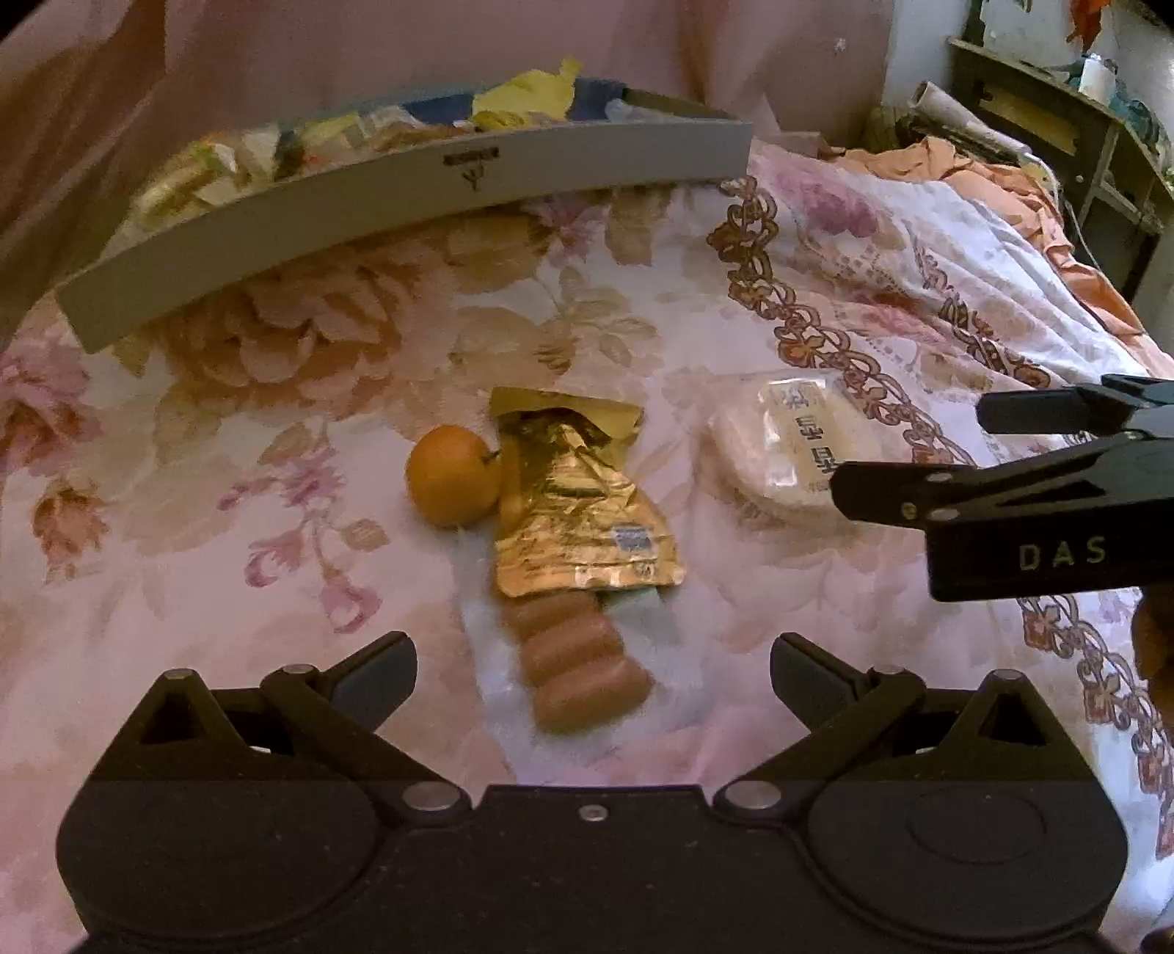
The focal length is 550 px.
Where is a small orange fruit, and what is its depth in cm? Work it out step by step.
Position in the image: (454, 472)
Edge pixels: (419, 441), (485, 514)
Span in the image = √((485 - 419)² + (514 - 441)²) = 98 px
Actual span ≈ 3.5 cm
Distance from the camera = focal length · actual span / span in the image = 550 · 3.5 / 98 = 19.6 cm
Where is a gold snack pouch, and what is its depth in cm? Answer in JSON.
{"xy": [577, 525], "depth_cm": 18.6}
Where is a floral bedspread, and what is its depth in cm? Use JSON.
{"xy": [205, 505], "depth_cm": 18.5}
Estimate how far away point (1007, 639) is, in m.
0.176
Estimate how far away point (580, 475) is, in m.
0.199
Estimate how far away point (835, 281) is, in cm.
31.4
